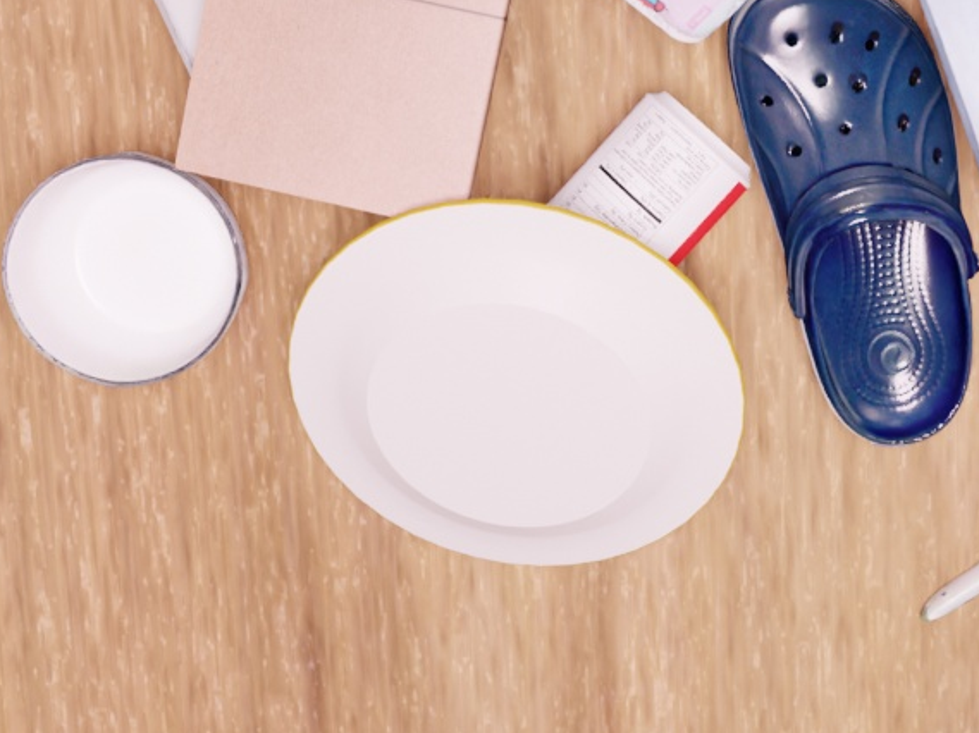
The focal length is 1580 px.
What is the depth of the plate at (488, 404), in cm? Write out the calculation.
Endpoints: (289, 381), (741, 381)
Physical size ≈ 22.3 cm
Apparent size = 741 − 289 = 452 px
Distance = focal length × physical size / apparent size = 1580 × 22.3 / 452 = 78.0 cm
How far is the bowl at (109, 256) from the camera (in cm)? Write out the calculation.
Endpoints: (1, 268), (247, 268)
Physical size ≈ 12.4 cm
Apparent size = 247 − 1 = 246 px
Distance = focal length × physical size / apparent size = 1580 × 12.4 / 246 = 79.6 cm
